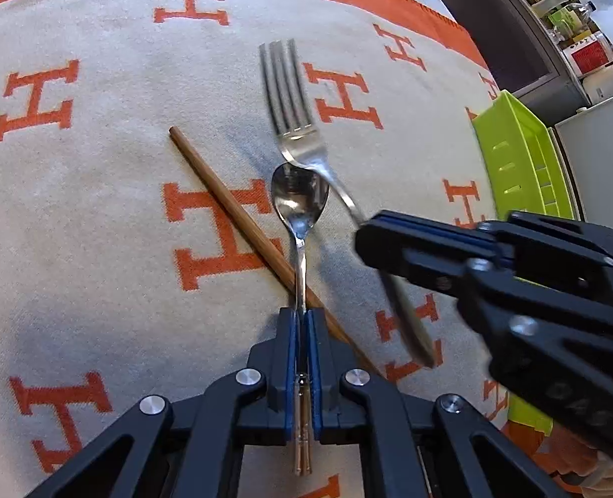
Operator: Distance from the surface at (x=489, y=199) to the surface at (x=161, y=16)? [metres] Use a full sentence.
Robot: The Euclidean distance from the surface at (x=161, y=16) to the surface at (x=489, y=199) measures 0.272 m.
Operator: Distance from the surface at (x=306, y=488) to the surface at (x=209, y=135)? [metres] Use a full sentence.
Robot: The Euclidean distance from the surface at (x=209, y=135) to the surface at (x=306, y=488) measures 0.174 m.
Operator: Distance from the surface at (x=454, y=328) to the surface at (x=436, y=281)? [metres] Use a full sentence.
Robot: The Euclidean distance from the surface at (x=436, y=281) to the surface at (x=454, y=328) measures 0.103 m.
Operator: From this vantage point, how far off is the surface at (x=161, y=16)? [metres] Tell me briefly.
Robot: The camera depth at the surface at (x=161, y=16) is 0.123 m.
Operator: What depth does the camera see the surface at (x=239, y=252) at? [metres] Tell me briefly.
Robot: The surface at (x=239, y=252) sits 0.124 m from the camera.
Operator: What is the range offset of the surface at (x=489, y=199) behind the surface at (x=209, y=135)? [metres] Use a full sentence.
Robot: Along the optical axis, the surface at (x=489, y=199) is offset behind the surface at (x=209, y=135) by 0.096 m.
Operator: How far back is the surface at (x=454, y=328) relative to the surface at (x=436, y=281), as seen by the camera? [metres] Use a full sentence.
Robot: In this image, the surface at (x=454, y=328) is behind the surface at (x=436, y=281) by roughly 0.080 m.
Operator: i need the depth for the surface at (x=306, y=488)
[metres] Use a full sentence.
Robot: The surface at (x=306, y=488) lies at roughly 0.116 m from the camera.
